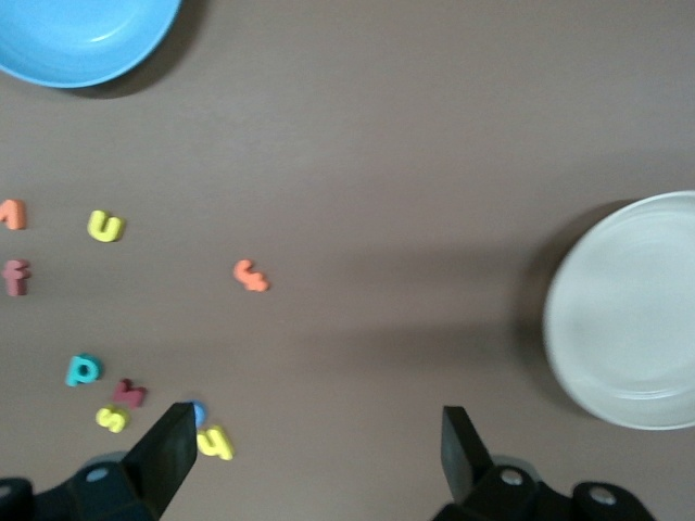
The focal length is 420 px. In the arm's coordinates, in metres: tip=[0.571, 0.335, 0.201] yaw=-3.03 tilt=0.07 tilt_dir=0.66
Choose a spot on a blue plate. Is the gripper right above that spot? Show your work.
Blue plate: pixel (81, 38)
Going straight down, the gripper lands at: (348, 295)
Error right in the picture: about -0.214 m
Error up in the picture: about 0.215 m
Picture right, in the arm's axes = (cos(yaw), sin(yaw)) = (cos(-3.03), sin(-3.03)) = (-0.994, -0.111)
Picture up, in the arm's axes = (-sin(yaw), cos(yaw)) = (0.111, -0.994)
Move = error right * picture right + error up * picture up = -0.214 * (-0.994, -0.111) + 0.215 * (0.111, -0.994) = (0.237, -0.190) m
Goal = tip + move = (0.571, 0.335) + (0.237, -0.190) = (0.808, 0.145) m
Length of the move = sqrt(0.237^2 + (-0.190)^2) = 0.304 m
Lined up (within 0.02 m)? 0.304 >= 0.02, so no
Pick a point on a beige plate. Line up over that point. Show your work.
Beige plate: pixel (630, 315)
Going straight down, the gripper lands at: (348, 295)
Error right in the picture: about 0.240 m
Error up in the picture: about -0.018 m
Picture right, in the arm's axes = (cos(yaw), sin(yaw)) = (cos(-3.03), sin(-3.03)) = (-0.994, -0.111)
Picture up, in the arm's axes = (-sin(yaw), cos(yaw)) = (0.111, -0.994)
Move = error right * picture right + error up * picture up = 0.240 * (-0.994, -0.111) + (-0.018) * (0.111, -0.994) = (-0.241, -0.009) m
Goal = tip + move = (0.571, 0.335) + (-0.241, -0.009) = (0.330, 0.326) m
Length of the move = sqrt((-0.241)^2 + (-0.009)^2) = 0.241 m
Already lined up (within 0.02 m)? 0.241 >= 0.02, so no
